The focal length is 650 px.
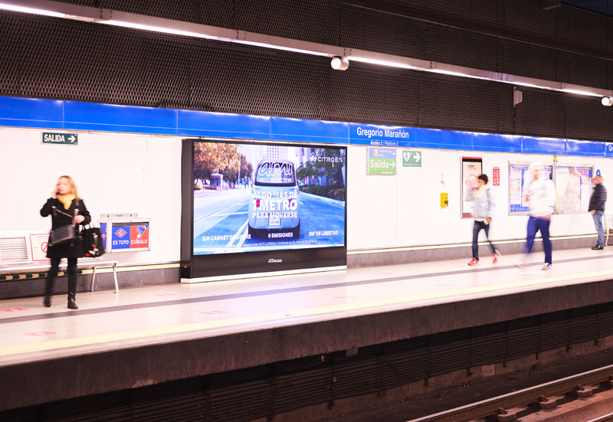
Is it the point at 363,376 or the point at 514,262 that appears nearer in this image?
the point at 363,376

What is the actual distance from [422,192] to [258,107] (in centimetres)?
380

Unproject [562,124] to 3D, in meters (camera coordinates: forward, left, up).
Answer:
(14.37, -5.66, 1.92)

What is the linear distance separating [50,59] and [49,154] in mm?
1152

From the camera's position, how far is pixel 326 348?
250 inches

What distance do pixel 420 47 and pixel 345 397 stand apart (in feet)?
22.7

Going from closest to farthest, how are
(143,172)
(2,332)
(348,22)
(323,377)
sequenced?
(2,332)
(323,377)
(143,172)
(348,22)

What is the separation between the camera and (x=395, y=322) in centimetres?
691

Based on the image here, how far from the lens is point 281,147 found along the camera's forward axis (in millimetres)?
9891

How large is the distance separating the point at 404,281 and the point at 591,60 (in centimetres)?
856

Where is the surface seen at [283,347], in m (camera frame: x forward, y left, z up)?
(6.04, 0.22, -1.27)

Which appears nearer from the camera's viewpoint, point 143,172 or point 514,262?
point 143,172

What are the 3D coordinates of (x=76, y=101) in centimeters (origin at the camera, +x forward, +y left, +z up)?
(808, 287, 136)

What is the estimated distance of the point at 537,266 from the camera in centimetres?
1105

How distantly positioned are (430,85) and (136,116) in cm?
583

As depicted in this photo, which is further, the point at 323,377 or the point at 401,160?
the point at 401,160

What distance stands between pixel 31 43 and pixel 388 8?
4.31 metres

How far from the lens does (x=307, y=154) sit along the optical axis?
33.3 feet

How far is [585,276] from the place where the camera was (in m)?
9.52

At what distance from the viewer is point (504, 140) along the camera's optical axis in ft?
43.9

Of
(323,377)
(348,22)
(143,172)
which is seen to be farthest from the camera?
(348,22)

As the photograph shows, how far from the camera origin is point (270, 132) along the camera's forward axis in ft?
32.8

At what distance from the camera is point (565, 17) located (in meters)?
13.8
